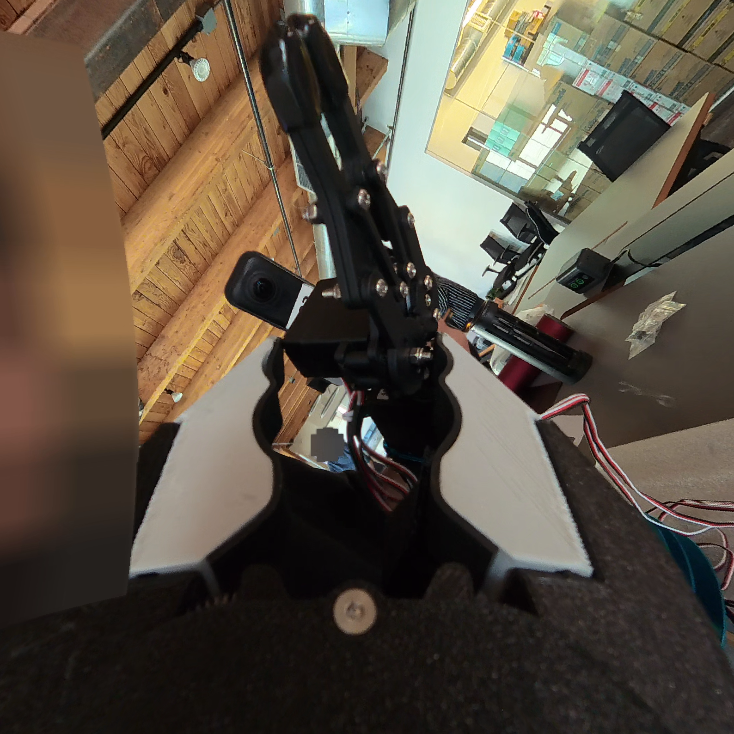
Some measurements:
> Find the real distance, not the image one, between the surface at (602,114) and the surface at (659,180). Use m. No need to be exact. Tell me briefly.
The Euclidean distance from the surface at (602,114) to the surface at (659,180) measures 3.13 metres.
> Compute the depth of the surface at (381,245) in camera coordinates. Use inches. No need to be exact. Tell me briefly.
Along the camera's viewing axis, the surface at (381,245) is 4 inches out.
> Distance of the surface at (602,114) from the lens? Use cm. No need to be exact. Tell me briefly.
The depth of the surface at (602,114) is 387 centimetres.
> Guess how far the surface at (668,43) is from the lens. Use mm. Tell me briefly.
The estimated depth of the surface at (668,43) from the camera is 3190 millimetres.
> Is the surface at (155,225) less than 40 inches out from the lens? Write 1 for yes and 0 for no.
0
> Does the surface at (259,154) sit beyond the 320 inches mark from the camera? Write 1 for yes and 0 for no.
0
